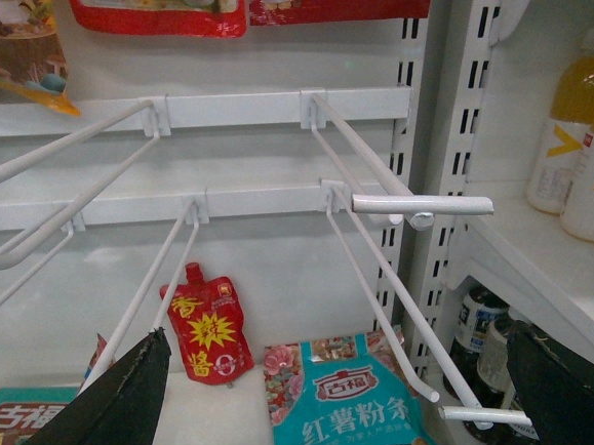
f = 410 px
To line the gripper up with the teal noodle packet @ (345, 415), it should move 4.5 cm right and 32.1 cm down.
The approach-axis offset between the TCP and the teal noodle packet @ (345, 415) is 23.4 cm.
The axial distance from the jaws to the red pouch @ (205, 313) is 34.3 cm.
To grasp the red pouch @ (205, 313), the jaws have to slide left.
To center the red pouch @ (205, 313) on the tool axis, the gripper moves 12.6 cm left and 25.9 cm down.
